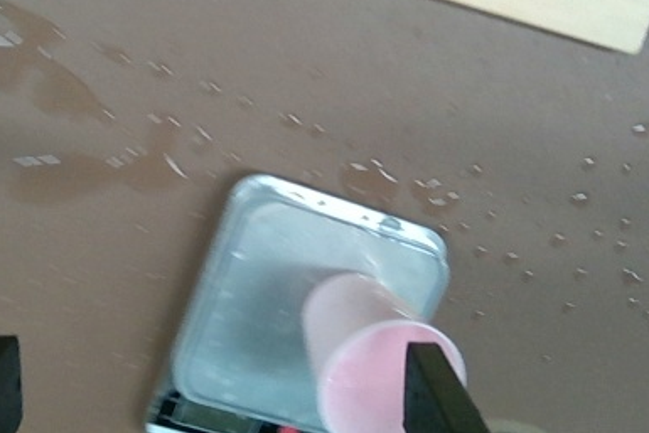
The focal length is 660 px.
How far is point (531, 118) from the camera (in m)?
0.436
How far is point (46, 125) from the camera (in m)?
0.402
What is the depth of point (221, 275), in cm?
39.5
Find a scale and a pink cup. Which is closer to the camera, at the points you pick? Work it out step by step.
Scale: pixel (236, 391), depth ≈ 41.4 cm
Pink cup: pixel (359, 329), depth ≈ 33.1 cm
Compare the depths: 33.1 < 41.4
Closer to the camera: pink cup
